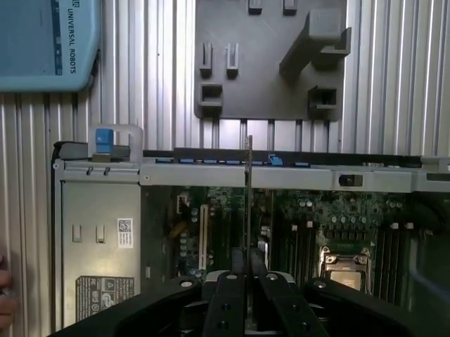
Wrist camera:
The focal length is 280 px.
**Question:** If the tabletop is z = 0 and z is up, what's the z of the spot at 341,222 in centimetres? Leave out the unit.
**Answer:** 2.3

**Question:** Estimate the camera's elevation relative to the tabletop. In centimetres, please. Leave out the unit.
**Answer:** 39.5

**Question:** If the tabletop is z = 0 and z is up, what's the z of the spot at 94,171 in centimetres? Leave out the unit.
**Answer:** 17.0

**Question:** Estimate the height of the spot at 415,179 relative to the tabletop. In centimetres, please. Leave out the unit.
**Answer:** 15.9

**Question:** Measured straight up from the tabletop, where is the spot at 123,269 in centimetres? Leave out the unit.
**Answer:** 16.7

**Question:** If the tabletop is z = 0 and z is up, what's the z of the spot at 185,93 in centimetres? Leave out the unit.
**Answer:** 0.0

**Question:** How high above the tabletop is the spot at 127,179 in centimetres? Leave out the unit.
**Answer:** 17.1

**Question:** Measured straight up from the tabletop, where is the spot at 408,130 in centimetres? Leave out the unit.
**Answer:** 0.0

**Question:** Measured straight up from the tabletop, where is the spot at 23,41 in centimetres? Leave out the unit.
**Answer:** 3.3

